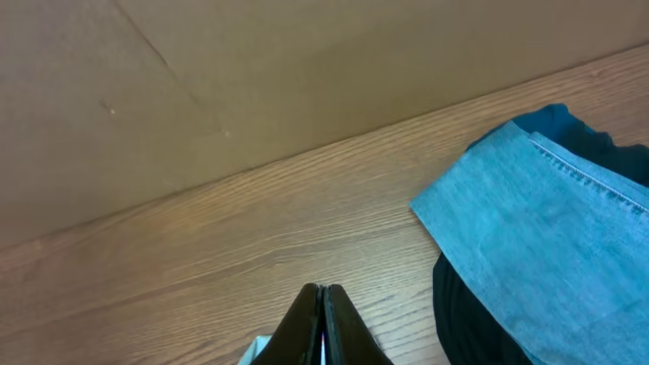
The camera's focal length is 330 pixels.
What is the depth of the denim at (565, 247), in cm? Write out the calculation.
Actual span ~ 20.9 cm
Opposite edges: (491, 313), (637, 184)
Span in the image = sqrt((637 - 491)**2 + (313 - 184)**2) = 195 px
Distance from the camera = focal length * actual span / span in the image = 330 * 20.9 / 195 = 35.4 cm
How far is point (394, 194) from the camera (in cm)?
48.9
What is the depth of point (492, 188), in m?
0.413
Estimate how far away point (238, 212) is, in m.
0.545
